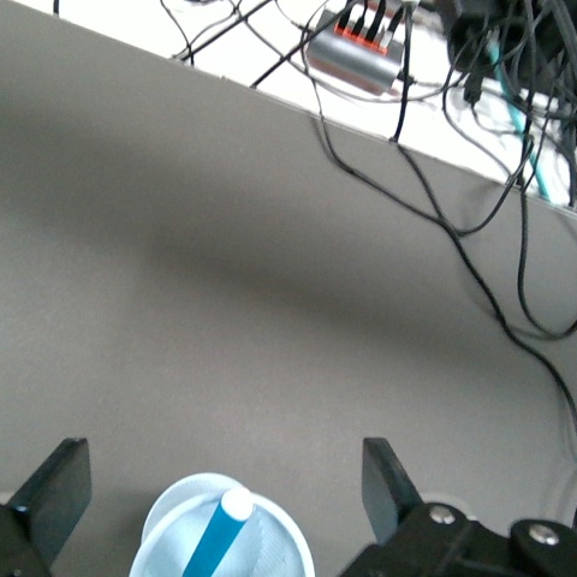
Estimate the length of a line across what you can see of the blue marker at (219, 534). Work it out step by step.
Actual size ≈ 1.4 cm
Opposite edges: (206, 528), (232, 541)
Size in the image = √((232 − 206)² + (541 − 528)²) = 29 px
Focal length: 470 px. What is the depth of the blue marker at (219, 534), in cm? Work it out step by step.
Distance from the camera = focal length × actual size / size in the image = 470 × 1.4 / 29 = 22.7 cm
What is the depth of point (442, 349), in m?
0.39
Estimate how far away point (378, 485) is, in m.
0.13
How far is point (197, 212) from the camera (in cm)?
38.3
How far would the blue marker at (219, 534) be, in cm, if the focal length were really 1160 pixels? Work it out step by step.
Distance from the camera = focal length × actual size / size in the image = 1160 × 1.4 / 29 = 56.0 cm
